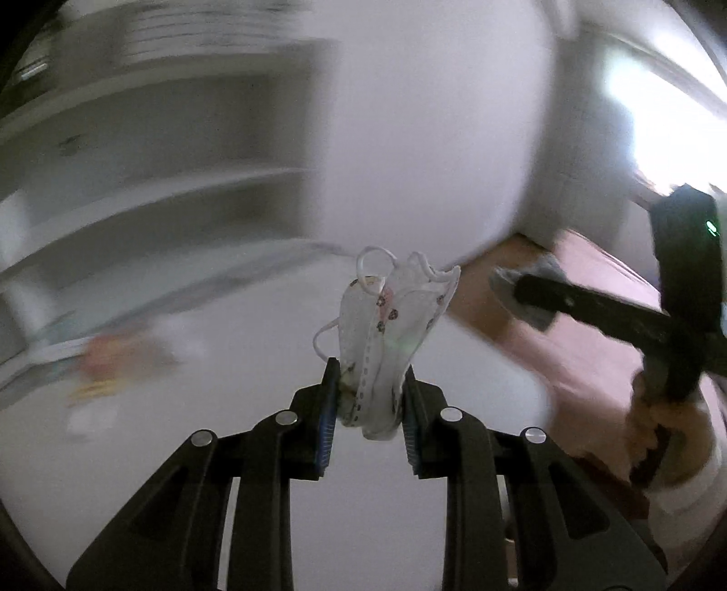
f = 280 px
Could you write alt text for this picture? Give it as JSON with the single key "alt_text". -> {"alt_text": "Black gripper jaws hold a crumpled white item with thin loops above a white surface, with a hand holding another black tool at the right."}
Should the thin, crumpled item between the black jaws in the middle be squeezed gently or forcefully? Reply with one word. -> Gently
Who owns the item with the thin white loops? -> I can't tell from the photo who owns it.
Identify whichever of the surface at (x=216, y=82) and the crumpled white face mask at (x=390, y=336) lies farther from the camera. -> The more distant is the surface at (x=216, y=82).
Distance from camera to the surface at (x=578, y=297): does it exceed 2 inches? (yes/no) -> Yes.
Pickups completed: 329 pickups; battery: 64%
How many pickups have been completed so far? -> So far, 329 pickups have been completed.
